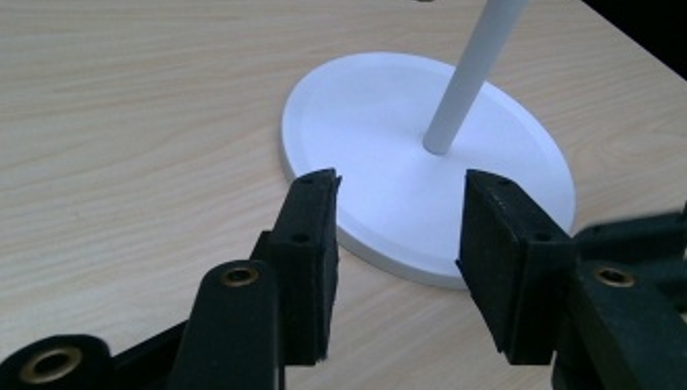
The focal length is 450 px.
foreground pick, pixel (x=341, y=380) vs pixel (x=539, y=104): Pixel (x=341, y=380).
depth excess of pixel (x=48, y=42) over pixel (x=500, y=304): 22.6cm.
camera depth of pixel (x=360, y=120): 30.8cm.
